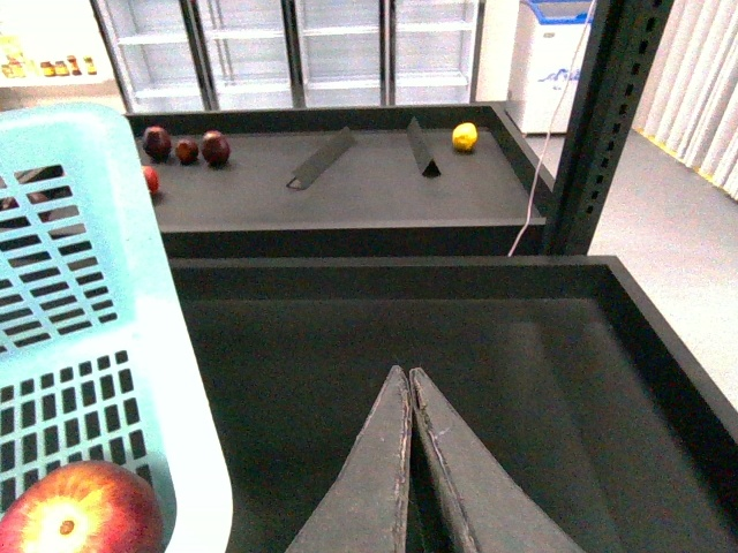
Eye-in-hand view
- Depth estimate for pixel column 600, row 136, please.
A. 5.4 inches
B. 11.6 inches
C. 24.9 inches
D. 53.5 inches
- C
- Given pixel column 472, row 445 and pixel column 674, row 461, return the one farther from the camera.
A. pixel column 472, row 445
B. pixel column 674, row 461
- B
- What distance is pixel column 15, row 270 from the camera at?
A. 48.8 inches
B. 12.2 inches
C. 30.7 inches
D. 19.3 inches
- B
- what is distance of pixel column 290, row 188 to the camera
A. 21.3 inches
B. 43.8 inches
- B
